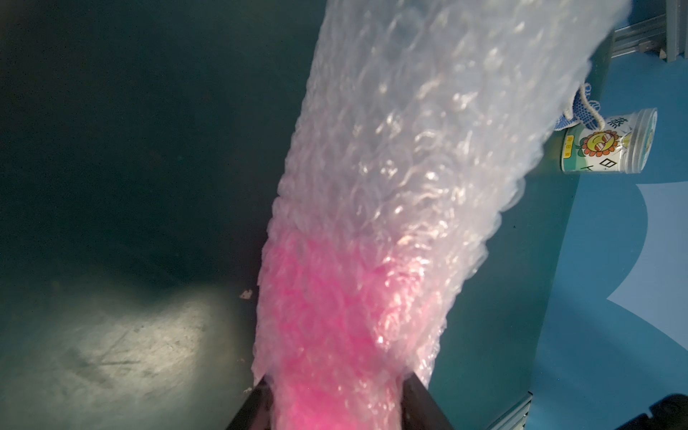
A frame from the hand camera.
### What is the true 3D distance from the point at (595, 159) to the point at (181, 275)?
a. 77.2 centimetres b. 51.2 centimetres
b

### Of the two, the point at (273, 142) and the point at (593, 347), which is closest to the camera?
a. the point at (273, 142) b. the point at (593, 347)
a

### Which is closer: the point at (595, 159), the point at (406, 402)?
a. the point at (595, 159) b. the point at (406, 402)
b

